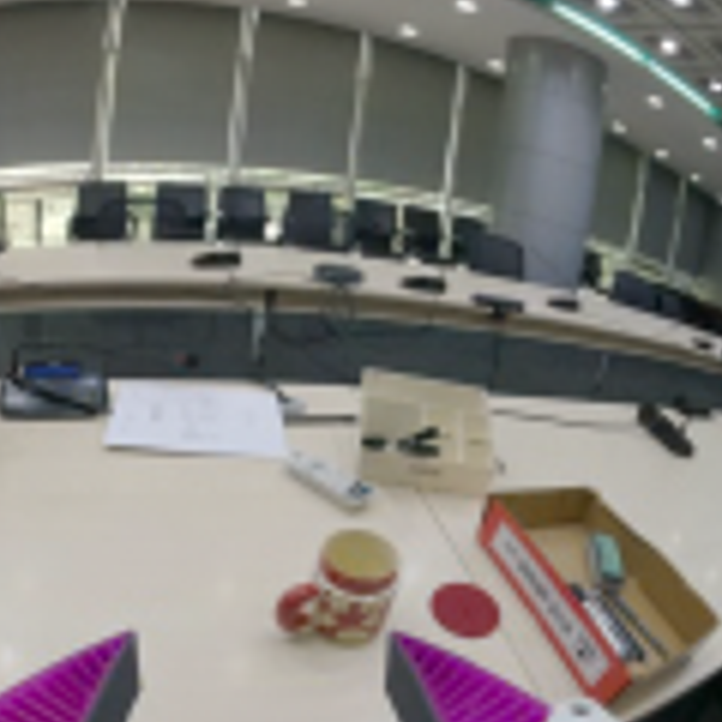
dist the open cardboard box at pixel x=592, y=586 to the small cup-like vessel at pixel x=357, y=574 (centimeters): 38.6
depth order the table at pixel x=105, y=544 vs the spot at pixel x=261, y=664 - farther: table at pixel x=105, y=544
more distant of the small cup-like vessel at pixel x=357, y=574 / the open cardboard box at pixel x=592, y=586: open cardboard box
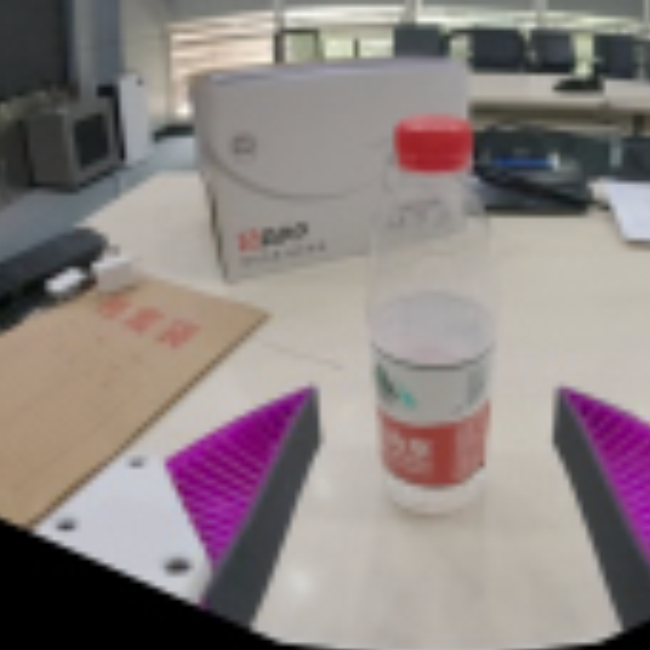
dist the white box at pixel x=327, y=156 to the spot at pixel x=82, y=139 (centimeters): 355.7
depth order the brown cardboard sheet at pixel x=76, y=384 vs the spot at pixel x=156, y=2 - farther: spot at pixel x=156, y=2
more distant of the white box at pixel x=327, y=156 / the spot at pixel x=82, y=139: spot at pixel x=82, y=139
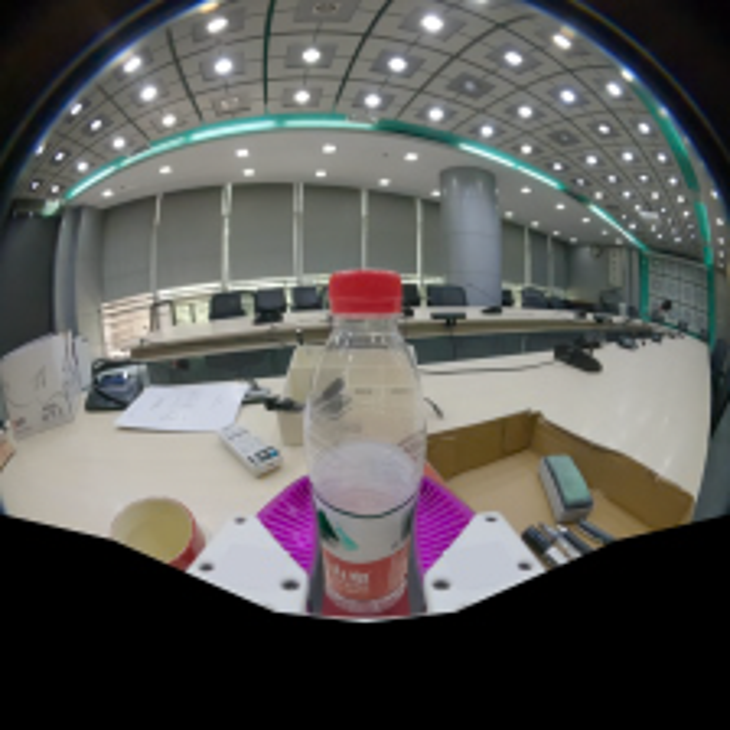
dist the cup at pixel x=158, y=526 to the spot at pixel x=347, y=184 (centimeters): 576.4
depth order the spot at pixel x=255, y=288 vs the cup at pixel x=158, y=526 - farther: spot at pixel x=255, y=288
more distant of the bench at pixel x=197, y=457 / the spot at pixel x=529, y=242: spot at pixel x=529, y=242
